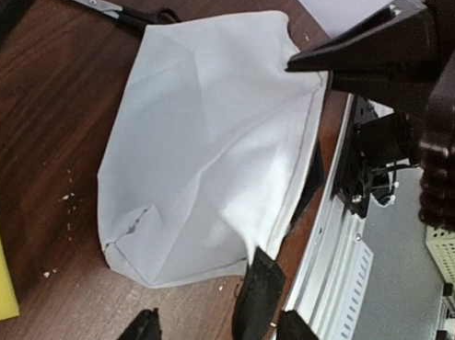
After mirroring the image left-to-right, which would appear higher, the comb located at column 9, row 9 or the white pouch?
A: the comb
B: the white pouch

A

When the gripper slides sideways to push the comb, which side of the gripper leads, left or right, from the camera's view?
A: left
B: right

A

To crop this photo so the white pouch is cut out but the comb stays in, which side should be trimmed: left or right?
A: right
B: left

A

